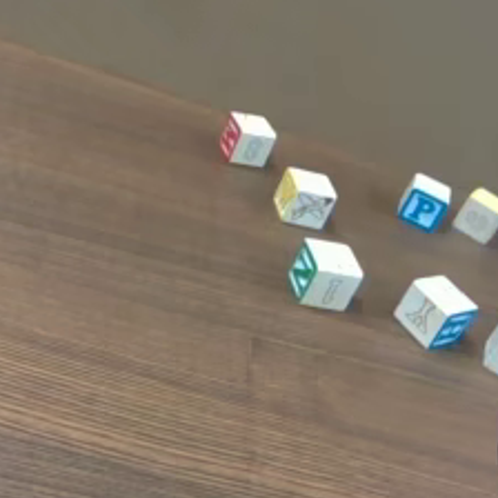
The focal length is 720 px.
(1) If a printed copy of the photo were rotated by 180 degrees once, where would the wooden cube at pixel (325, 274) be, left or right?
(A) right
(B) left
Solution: (B)
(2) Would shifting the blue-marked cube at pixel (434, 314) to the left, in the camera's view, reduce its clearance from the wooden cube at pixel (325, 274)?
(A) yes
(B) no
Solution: (A)
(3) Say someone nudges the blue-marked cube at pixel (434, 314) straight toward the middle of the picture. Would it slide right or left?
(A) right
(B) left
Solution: (B)
